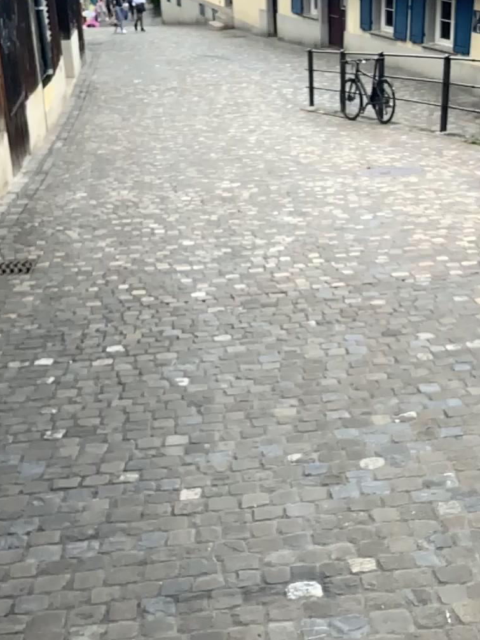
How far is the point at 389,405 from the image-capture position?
411 cm

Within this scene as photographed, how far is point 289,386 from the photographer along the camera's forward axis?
173 inches

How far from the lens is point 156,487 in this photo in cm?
355

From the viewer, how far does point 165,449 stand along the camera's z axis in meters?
3.87

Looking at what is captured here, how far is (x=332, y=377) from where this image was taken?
4465mm

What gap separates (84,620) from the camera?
2.76 metres
